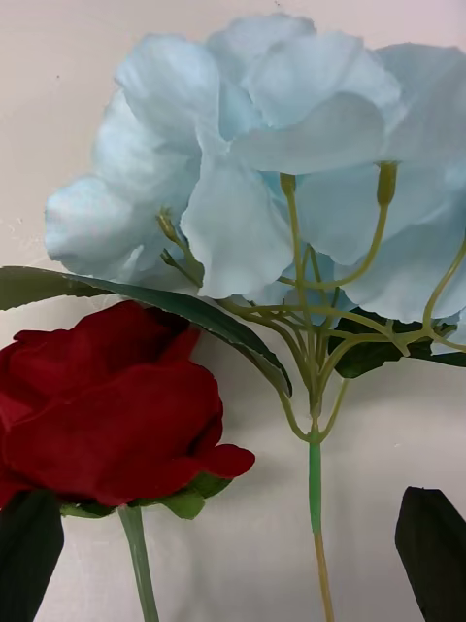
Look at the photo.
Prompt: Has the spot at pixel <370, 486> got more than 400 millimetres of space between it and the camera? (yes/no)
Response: no

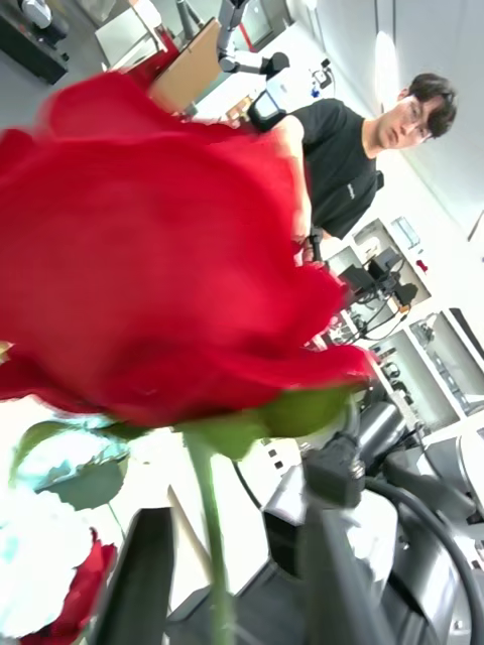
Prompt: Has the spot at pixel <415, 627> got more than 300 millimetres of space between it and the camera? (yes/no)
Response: no

